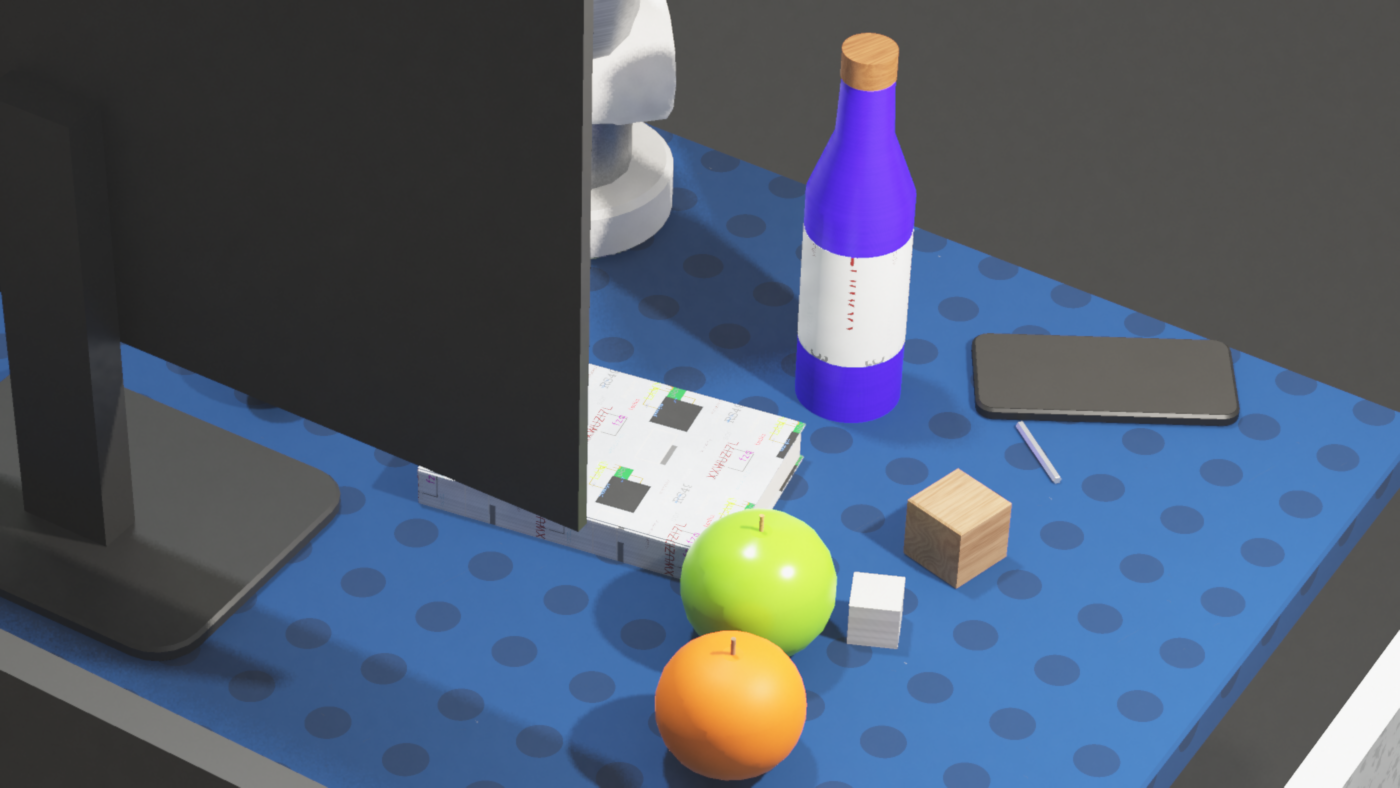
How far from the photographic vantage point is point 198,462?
2.10 meters

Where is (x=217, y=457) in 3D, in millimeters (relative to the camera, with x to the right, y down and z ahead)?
(-264, 35, 2100)

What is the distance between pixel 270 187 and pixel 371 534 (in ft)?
0.91

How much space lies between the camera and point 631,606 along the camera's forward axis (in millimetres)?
2029

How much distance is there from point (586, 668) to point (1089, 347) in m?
0.39

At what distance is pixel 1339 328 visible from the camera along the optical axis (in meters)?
3.38

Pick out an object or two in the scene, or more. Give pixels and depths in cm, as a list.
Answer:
- bottle (857,248): 207.9 cm

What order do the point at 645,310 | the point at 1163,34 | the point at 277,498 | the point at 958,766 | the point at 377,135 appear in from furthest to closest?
the point at 1163,34 → the point at 645,310 → the point at 277,498 → the point at 958,766 → the point at 377,135

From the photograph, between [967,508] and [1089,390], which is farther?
[1089,390]

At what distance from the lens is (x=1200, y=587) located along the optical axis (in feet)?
6.74

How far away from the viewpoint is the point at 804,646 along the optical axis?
1980mm

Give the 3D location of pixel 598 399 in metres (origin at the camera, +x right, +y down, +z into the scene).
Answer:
(-0.056, 0.003, 2.127)

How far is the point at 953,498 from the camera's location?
204.5 centimetres

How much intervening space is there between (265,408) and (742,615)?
0.35m

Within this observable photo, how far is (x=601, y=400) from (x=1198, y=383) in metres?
0.34

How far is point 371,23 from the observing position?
1.76 meters

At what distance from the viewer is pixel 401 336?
1867 millimetres

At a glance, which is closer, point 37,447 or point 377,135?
point 377,135
